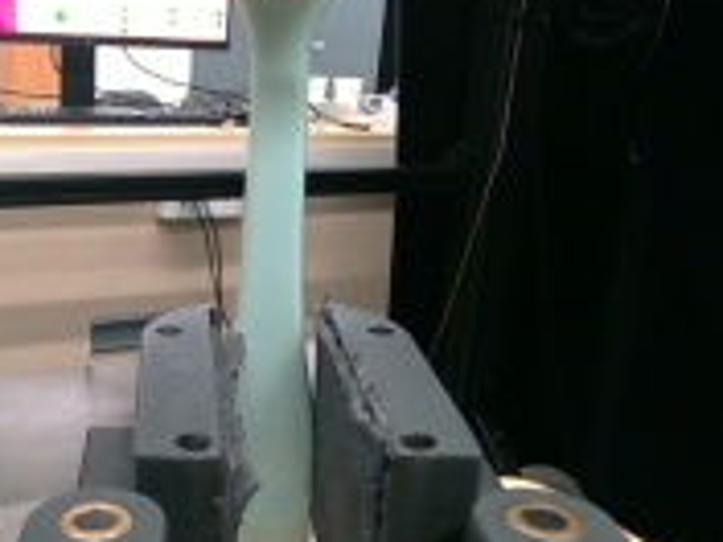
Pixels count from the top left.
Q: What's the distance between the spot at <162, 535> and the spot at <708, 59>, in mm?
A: Somewhere around 1480 mm.
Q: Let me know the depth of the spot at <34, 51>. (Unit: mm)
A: Looks like 1791 mm.
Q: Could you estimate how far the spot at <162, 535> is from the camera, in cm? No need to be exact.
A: Somewhere near 7 cm.
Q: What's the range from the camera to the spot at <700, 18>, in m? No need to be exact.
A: Around 1.43 m.
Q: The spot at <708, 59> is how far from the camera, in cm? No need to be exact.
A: That's 142 cm.
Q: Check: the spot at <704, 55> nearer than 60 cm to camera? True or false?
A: false
